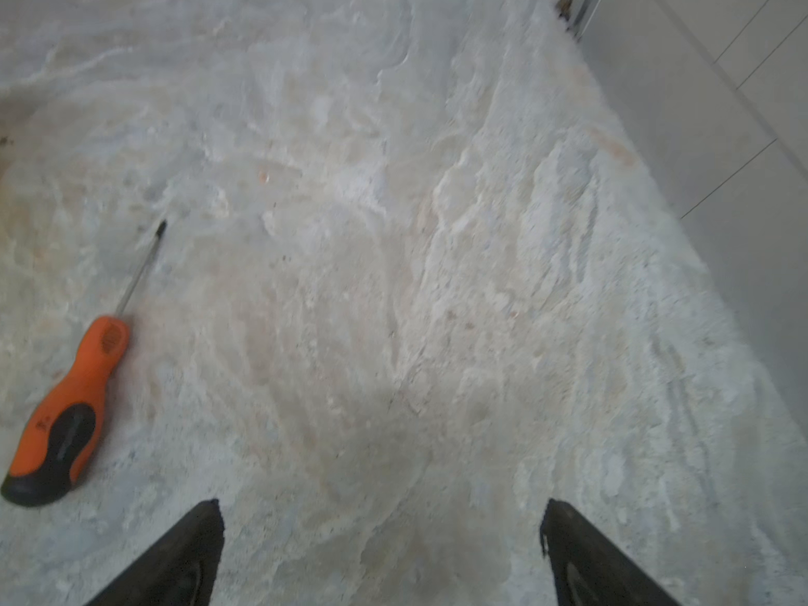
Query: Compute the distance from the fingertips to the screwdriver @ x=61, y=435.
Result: I estimate 14.8 centimeters.
